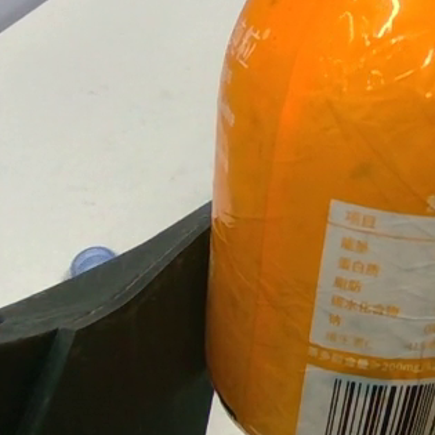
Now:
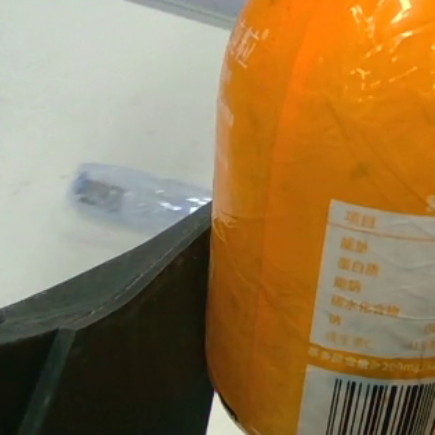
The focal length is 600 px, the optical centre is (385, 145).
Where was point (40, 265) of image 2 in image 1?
hidden
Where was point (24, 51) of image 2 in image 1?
[189, 52]
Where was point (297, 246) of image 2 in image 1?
moved
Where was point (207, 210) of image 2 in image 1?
on the gripper
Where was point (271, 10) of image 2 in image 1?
moved
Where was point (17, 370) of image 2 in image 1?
on the gripper
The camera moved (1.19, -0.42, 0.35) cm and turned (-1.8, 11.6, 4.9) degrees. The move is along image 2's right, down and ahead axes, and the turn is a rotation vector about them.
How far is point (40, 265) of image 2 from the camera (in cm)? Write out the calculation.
Same point in image 1: hidden, so can't triangulate
Depth by eye ≈ 56.4 cm
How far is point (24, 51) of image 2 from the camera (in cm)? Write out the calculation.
Same point in image 1: (189, 52)
Lens distortion: too large to triangulate
Depth by eye ≈ 73.7 cm
